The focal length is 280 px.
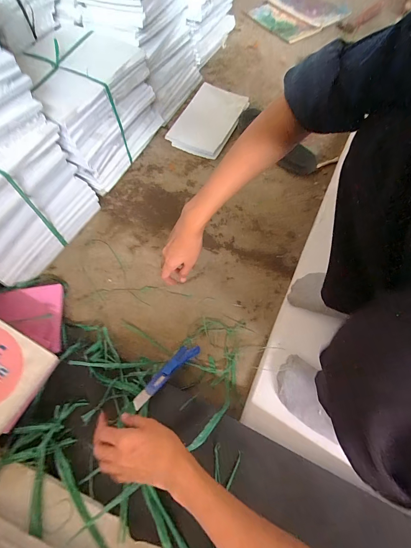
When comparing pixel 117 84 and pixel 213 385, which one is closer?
pixel 213 385

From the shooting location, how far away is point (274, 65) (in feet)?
3.301

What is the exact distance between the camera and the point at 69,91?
556 millimetres

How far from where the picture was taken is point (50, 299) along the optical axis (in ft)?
1.824

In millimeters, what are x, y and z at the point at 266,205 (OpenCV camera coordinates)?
(158, -178, 721)

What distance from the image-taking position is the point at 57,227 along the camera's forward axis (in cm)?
60.1

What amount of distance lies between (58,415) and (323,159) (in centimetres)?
85.6

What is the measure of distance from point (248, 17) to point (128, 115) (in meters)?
0.877

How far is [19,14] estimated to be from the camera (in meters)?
0.559

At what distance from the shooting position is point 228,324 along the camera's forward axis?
586 mm

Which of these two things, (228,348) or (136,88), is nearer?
(228,348)

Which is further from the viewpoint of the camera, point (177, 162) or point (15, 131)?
point (177, 162)

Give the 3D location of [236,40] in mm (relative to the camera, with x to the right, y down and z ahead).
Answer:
(119, -912, 1054)

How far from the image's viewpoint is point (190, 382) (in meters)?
0.531

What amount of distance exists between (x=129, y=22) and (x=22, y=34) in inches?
9.30

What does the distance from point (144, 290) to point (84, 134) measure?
1.130ft

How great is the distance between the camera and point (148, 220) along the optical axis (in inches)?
27.02

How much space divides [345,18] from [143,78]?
3.866 ft

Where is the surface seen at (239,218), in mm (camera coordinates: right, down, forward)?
(87, -140, 702)

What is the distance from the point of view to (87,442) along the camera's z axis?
454 mm

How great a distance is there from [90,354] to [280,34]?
136.4 centimetres
